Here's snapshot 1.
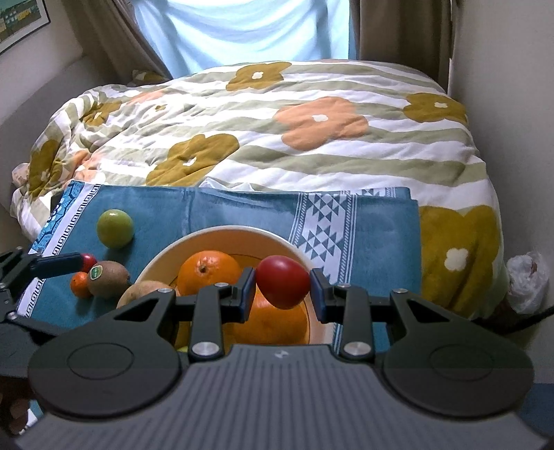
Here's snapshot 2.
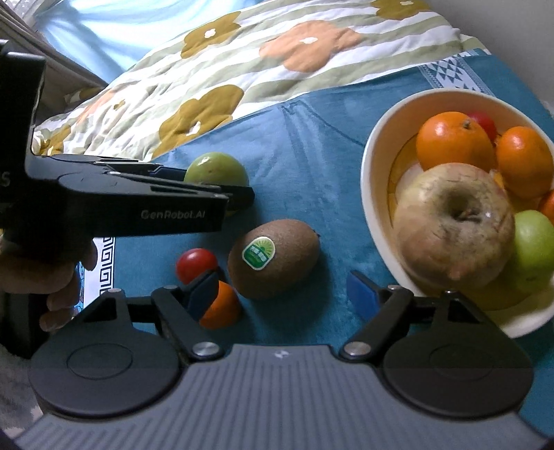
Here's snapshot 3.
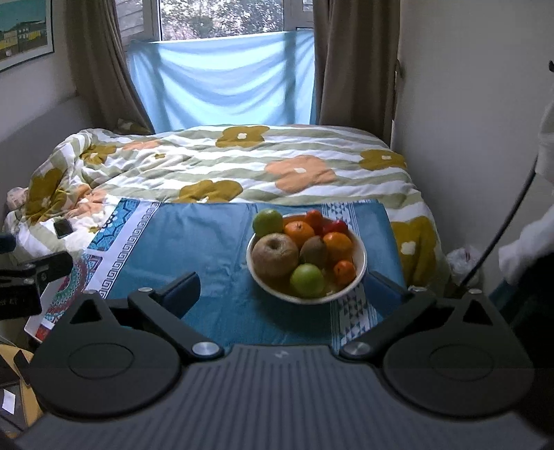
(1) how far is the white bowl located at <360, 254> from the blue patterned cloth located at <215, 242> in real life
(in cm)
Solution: 27.7 centimeters
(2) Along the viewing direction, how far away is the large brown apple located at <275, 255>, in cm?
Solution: 37.8 centimeters
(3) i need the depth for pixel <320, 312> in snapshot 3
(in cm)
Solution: 37.4 centimeters
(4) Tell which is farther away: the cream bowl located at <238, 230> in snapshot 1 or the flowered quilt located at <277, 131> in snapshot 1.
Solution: the flowered quilt
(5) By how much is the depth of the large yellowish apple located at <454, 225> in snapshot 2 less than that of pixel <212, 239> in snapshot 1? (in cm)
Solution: 16.3 centimeters
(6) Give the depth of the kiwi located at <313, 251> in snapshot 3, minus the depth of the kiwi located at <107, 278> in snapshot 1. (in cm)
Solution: 14.7 centimeters
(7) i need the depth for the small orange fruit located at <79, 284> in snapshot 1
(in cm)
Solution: 25.6 centimeters
